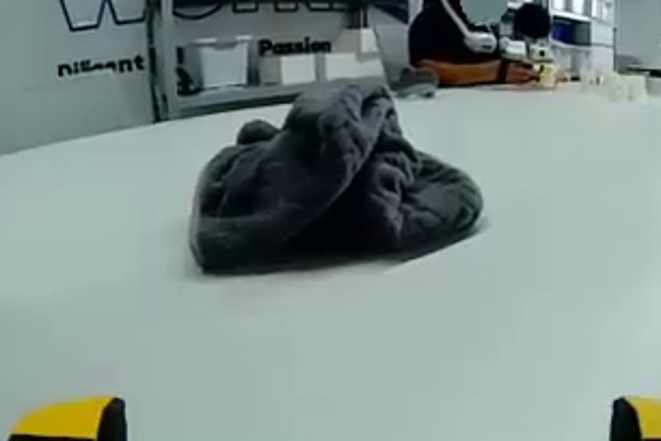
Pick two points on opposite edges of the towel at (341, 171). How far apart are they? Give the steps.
Actual size: about 20.9 cm
Endpoints: (198, 185), (441, 162)
Size in pixels = sqrt((441 - 198)^2 + (185 - 162)^2) = 244 px
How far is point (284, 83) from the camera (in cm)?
235.3
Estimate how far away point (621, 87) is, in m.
1.321
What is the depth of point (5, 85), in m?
1.753
